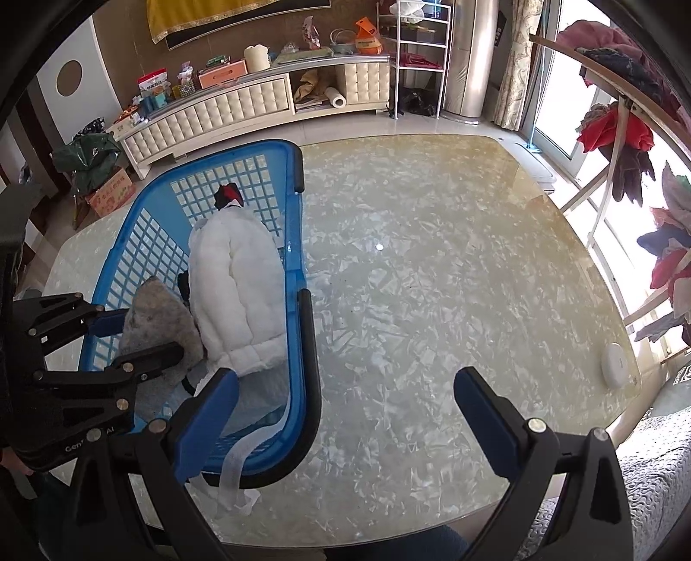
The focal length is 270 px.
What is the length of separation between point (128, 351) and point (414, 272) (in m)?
0.272

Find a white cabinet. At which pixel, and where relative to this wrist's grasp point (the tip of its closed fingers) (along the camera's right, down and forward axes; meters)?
[242, 103], offset (-0.588, -1.098, 0.973)

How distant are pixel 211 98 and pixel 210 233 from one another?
1.461 metres

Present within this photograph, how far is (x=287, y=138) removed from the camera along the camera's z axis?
4.082ft

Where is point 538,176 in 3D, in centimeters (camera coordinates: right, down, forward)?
(52.0, -32.0, 52.9)

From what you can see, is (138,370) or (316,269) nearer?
(138,370)

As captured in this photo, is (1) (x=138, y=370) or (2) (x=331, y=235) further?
(2) (x=331, y=235)

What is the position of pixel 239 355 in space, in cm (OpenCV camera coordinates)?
(-6.4, 3.6, 14.5)

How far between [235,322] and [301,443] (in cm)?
8.9

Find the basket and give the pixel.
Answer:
[297, 181]

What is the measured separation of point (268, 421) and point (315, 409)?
0.426 feet

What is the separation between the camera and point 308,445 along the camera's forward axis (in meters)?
0.093

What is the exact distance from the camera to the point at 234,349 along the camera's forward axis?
145mm

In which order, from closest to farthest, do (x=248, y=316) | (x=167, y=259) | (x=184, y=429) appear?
(x=184, y=429), (x=248, y=316), (x=167, y=259)

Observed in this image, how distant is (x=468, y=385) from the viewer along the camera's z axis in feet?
0.299

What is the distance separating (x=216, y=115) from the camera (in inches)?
43.68

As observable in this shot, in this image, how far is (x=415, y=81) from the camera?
1.333 metres

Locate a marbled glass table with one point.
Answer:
[432,281]

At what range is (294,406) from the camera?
0.099 metres

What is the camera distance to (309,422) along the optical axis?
96 millimetres
